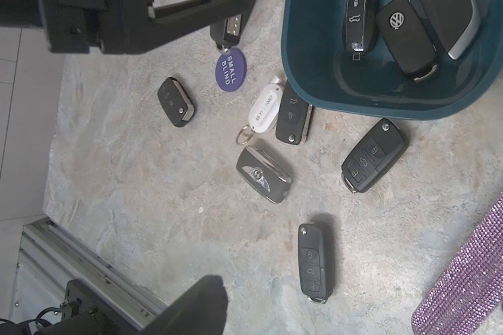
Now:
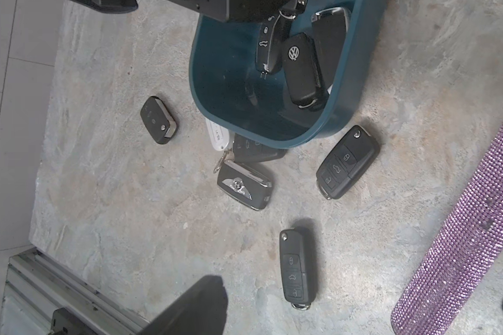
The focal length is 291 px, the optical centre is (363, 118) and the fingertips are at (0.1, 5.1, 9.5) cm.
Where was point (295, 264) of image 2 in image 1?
[313, 259]
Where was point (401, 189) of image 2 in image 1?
[426, 193]
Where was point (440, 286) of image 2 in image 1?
[467, 296]
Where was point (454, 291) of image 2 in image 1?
[482, 302]
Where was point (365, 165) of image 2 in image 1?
[391, 165]
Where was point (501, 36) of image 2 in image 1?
out of view
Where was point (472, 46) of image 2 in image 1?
out of view
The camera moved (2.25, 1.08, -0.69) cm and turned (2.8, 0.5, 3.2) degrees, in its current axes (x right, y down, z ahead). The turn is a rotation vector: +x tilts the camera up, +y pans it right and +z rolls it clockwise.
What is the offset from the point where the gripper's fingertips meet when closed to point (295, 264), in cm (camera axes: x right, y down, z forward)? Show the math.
In image 1: (313, 259)
Lens distortion: small
Corrected for the turn = (313, 259) rotated by (-2.8, -0.5, -3.2) degrees = (318, 280)
Disparity in x = 318 - 295 = 23 px
Pixels from centre = 318 - 363 = -45 px
Depth = (focal length · move right - pixels from centre · move ahead) / disparity = (291 · 2.25 - (-45) · (-0.69)) / 23 = (654.75 - 31.05) / 23 = 623.7 / 23 = 27.1 cm
Right of the camera ≈ -6.3 cm
Down from the camera ≈ 12.6 cm
Offset = (right, down, depth) - fingertips = (-6.3, 12.6, 27.1) - (0.1, 5.1, 9.5) = (-6.4, 7.5, 17.6) cm
Would closing now pinch that exact spot? no
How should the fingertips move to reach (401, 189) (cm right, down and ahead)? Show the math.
In image 1: (426, 193)
Lens distortion: small
Corrected for the turn = (426, 193) rotated by (-2.8, -0.5, -3.2) degrees = (429, 205)
Disparity in x = 429 - 401 = 28 px
Pixels from centre = 429 - 363 = 66 px
Depth = (focal length · move right - pixels from centre · move ahead) / disparity = (291 · 2.25 - 66 · (-0.69)) / 28 = (654.75 - (-45.54)) / 28 = 700.29 / 28 = 25.0 cm
Right of the camera ≈ 3.3 cm
Down from the camera ≈ 5.7 cm
Offset = (right, down, depth) - fingertips = (3.3, 5.7, 25.0) - (0.1, 5.1, 9.5) = (3.2, 0.6, 15.5) cm
Would closing now pinch that exact spot? no
